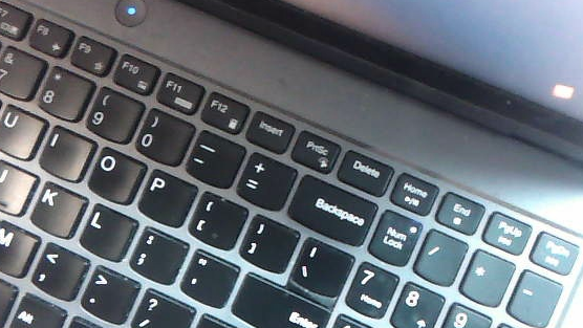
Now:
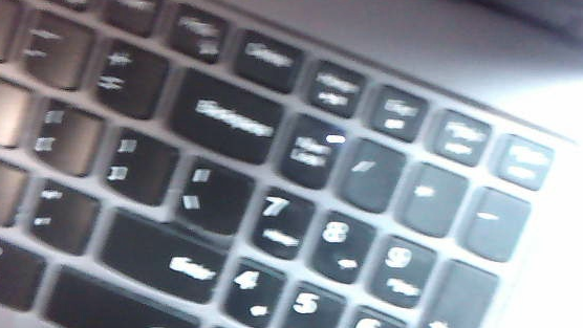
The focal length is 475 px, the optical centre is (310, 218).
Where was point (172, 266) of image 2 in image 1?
[290, 319]
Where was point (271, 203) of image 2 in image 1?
[366, 275]
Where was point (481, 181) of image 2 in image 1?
[524, 266]
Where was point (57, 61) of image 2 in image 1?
[215, 167]
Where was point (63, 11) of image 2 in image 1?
[223, 133]
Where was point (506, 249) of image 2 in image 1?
[544, 318]
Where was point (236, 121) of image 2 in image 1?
[344, 214]
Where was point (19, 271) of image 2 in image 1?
[174, 318]
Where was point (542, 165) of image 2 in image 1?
[570, 256]
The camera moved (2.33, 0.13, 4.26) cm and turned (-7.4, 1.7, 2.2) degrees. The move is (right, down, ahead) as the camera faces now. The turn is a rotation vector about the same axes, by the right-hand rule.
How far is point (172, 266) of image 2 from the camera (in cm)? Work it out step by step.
Match in image 1: (290, 319)
Lens distortion: small
Without the rotation = (290, 319) rotated by (7.4, -1.7, -2.2) degrees = (279, 257)
Disparity in x = 279 − 172 = 107 px
Pixels from centre = 279 − 310 = -31 px
Depth = (focal length × move right − pixels from centre × move ahead) ÷ disparity = (475 × 2.33 − (-31) × 4.26) ÷ 107 = (1106.75 − (-132.06)) ÷ 107 = 1238.81 ÷ 107 = 11.6 cm
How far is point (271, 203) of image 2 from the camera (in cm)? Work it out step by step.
Match in image 1: (366, 275)
Lens distortion: small
Without the rotation = (366, 275) rotated by (7.4, -1.7, -2.2) degrees = (352, 211)
Disparity in x = 352 − 271 = 81 px
Pixels from centre = 352 − 310 = 42 px
Depth = (focal length × move right − pixels from centre × move ahead) ÷ disparity = (475 × 2.33 − 42 × 4.26) ÷ 81 = (1106.75 − 178.92) ÷ 81 = 927.83 ÷ 81 = 11.5 cm
